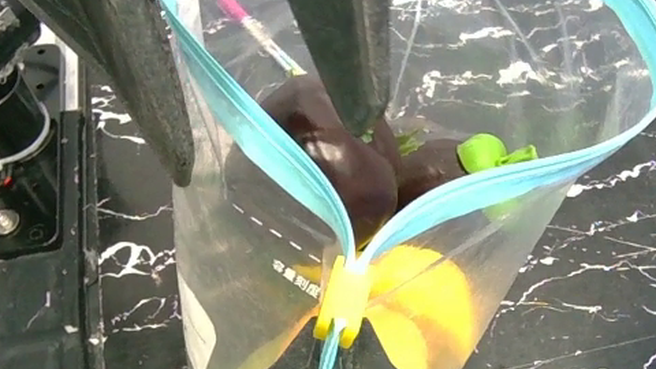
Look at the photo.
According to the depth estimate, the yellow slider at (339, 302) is 13 cm from the camera.
